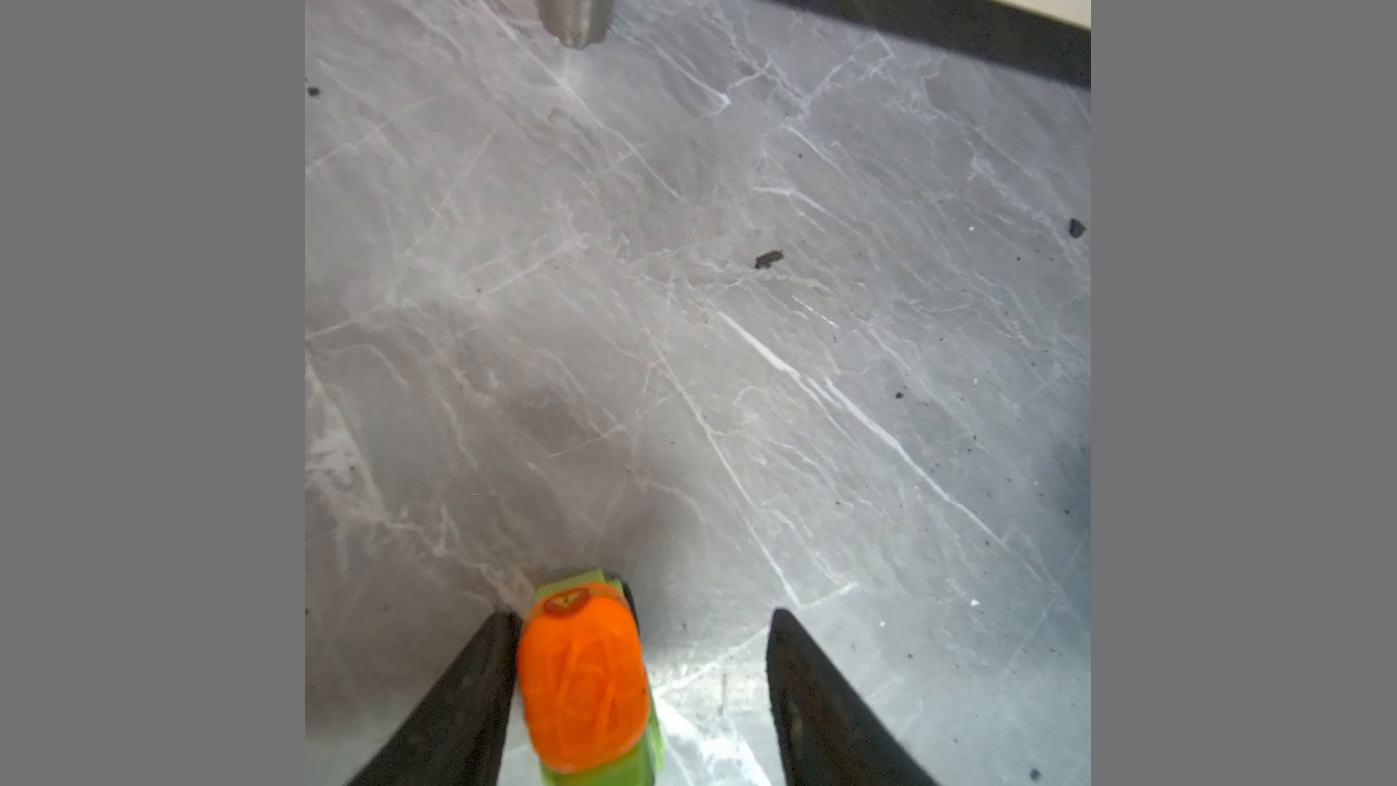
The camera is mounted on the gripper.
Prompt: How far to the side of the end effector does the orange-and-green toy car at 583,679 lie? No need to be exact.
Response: My estimate is 11 mm left.

